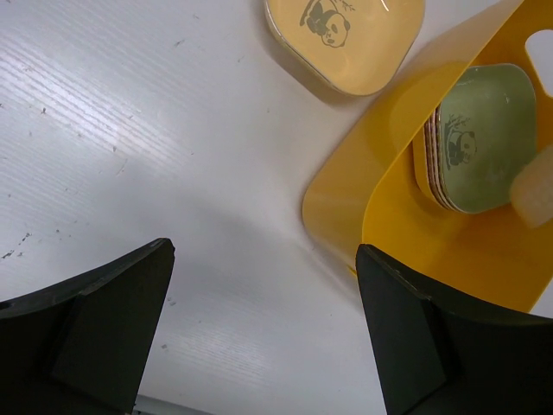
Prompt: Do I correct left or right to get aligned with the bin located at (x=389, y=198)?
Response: right

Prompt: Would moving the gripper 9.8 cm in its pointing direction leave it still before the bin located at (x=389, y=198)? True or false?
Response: true

